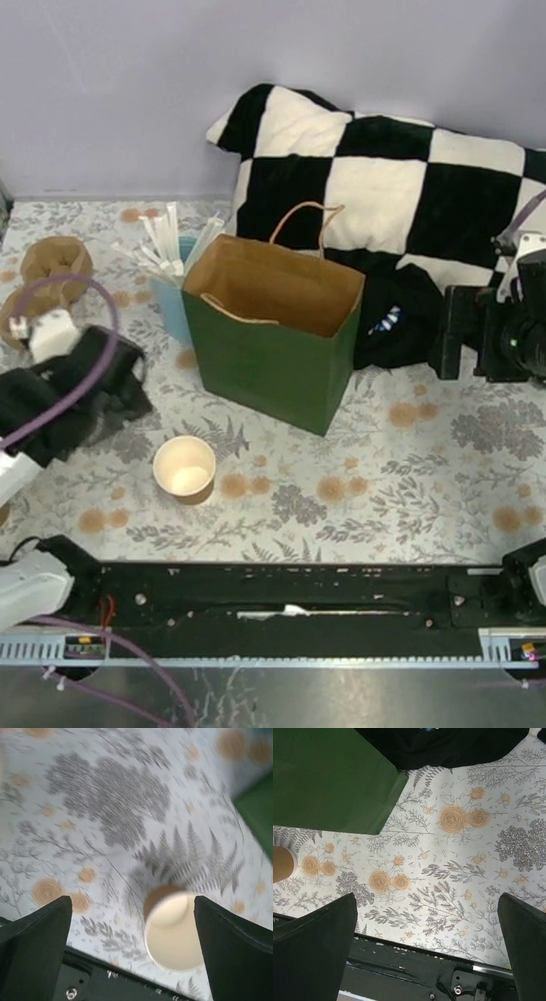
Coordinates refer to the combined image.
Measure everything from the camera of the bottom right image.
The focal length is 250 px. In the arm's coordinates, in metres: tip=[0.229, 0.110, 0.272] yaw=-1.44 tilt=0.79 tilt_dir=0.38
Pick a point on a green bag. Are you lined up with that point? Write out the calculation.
Green bag: pixel (315, 785)
Going straight down, the gripper lands at: (467, 860)
Gap right in the image: about -0.122 m
Gap up in the image: about 0.086 m
Image right, in the arm's axes = (cos(yaw), sin(yaw)) = (cos(-1.44), sin(-1.44)) = (0.130, -0.991)
Image up, in the arm's axes = (-sin(yaw), cos(yaw)) = (0.991, 0.130)
Move = gap right * image right + gap up * image up = -0.122 * (0.130, -0.991) + 0.086 * (0.991, 0.130) = (0.069, 0.132) m
New position = tip + move = (0.229, 0.110) + (0.069, 0.132) = (0.298, 0.242) m
Distance to move = sqrt(0.069^2 + 0.132^2) = 0.149 m
Lined up (within 0.02 m)? 0.149 >= 0.02, so no
